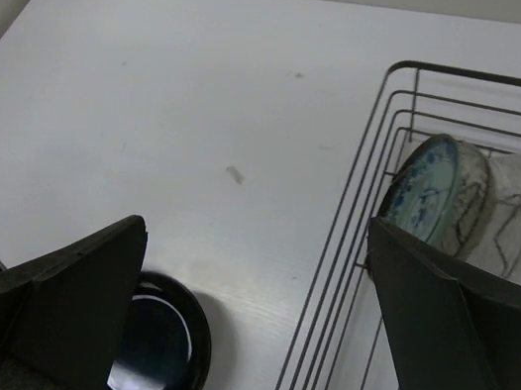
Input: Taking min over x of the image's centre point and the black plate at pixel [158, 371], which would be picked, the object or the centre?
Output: the object
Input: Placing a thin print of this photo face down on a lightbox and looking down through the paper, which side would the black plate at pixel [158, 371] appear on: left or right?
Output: right
